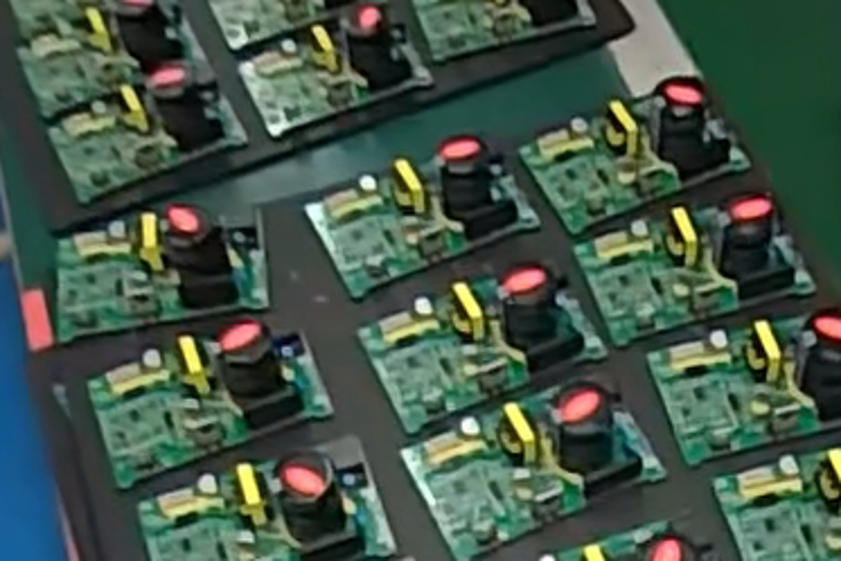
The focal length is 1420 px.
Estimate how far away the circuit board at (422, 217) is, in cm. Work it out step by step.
Endpoints: (326, 249), (516, 173)
Real size ≈ 11.0 cm
Apparent size = √((516 - 326)² + (249 - 173)²) = 205 px
Depth = focal length · real size / apparent size = 1420 · 11.0 / 205 = 76.2 cm
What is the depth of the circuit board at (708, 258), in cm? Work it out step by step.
Endpoints: (589, 291), (790, 235)
Real size ≈ 10.8 cm
Apparent size = √((790 - 589)² + (291 - 235)²) = 209 px
Depth = focal length · real size / apparent size = 1420 · 10.8 / 209 = 73.4 cm
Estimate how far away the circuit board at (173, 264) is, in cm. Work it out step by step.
Endpoints: (56, 285), (264, 250)
Real size ≈ 11.0 cm
Apparent size = √((264 - 56)² + (285 - 250)²) = 211 px
Depth = focal length · real size / apparent size = 1420 · 11.0 / 211 = 74.0 cm
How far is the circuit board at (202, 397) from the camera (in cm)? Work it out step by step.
Endpoints: (99, 434), (312, 355)
Real size ≈ 11.3 cm
Apparent size = √((312 - 99)² + (434 - 355)²) = 227 px
Depth = focal length · real size / apparent size = 1420 · 11.3 / 227 = 70.7 cm
